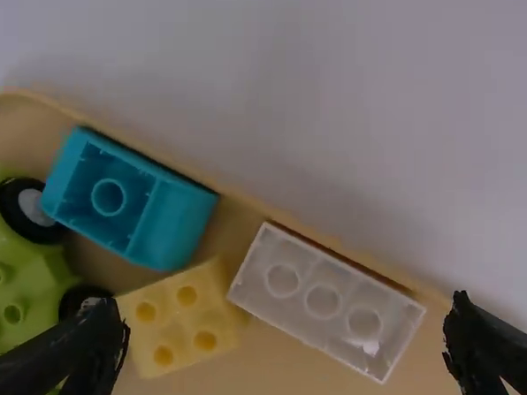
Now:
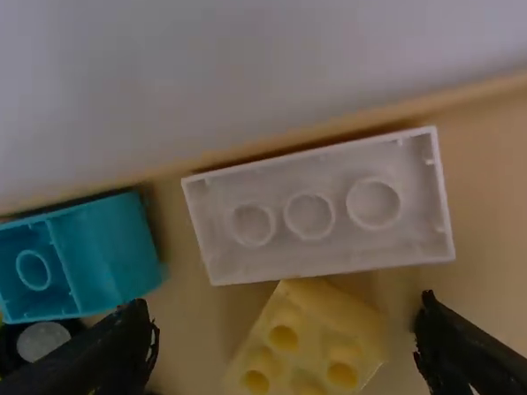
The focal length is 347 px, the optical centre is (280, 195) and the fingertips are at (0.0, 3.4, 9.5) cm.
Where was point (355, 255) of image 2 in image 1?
[328, 342]
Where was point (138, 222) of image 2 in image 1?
[204, 220]
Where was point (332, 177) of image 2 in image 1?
[353, 291]
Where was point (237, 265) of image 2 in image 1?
[246, 295]
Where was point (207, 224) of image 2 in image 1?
[252, 260]
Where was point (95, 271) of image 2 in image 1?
[158, 235]
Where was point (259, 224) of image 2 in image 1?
[286, 283]
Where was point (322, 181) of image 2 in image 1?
[346, 289]
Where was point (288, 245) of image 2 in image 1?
[292, 308]
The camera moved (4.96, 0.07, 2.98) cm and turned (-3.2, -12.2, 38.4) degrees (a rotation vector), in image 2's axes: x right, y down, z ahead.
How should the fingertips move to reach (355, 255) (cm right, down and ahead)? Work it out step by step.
Same point in image 1: (328, 342)
Lens distortion: small
With the camera's turn undone = (328, 342) rotated by (3.2, 12.2, -38.4) degrees = (482, 242)
Shift in x = 482 - 355 = 127 px
Pixels from centre = 482 - 280 = 202 px
Depth = (focal length × move right - pixels from centre × move ahead) / shift = (347 × 4.96 - 202 × 2.98) / 127 = (1721.12 - 601.96) / 127 = 1119.16 / 127 = 8.8 cm
Right of the camera = (x - centre x) × depth / focal length = (355 - 280) × 8.8 / 347 = 1.9 cm
Down from the camera = (y - centre y) × depth / focal length = (255 - 195) × 8.8 / 347 = 1.5 cm
From the fingertips = (right, down, depth) - fingertips = (1.9, 1.5, 8.8) - (0.0, 3.4, 9.5) = (1.9, -1.9, -0.7) cm
Between the fingers? no
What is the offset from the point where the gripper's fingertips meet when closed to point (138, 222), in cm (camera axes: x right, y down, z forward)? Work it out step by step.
Same point in image 1: (204, 220)
Lens distortion: small
With the camera's turn undone = (204, 220) rotated by (3.2, 12.2, -38.4) degrees = (299, 219)
Shift in x = 299 - 138 = 161 px
Pixels from centre = 299 - 280 = 19 px
Depth = (focal length × move right - pixels from centre × move ahead) / shift = (347 × 4.96 - 19 × 2.98) / 161 = (1721.12 - 56.62) / 161 = 1664.5 / 161 = 10.3 cm
Right of the camera = (x - centre x) × depth / focal length = (138 - 280) × 10.3 / 347 = -4.2 cm
Down from the camera = (y - centre y) × depth / focal length = (222 - 195) × 10.3 / 347 = 0.8 cm
From the fingertips = (right, down, depth) - fingertips = (-4.2, 0.8, 10.3) - (0.0, 3.4, 9.5) = (-4.2, -2.6, 0.8) cm
Between the fingers? no
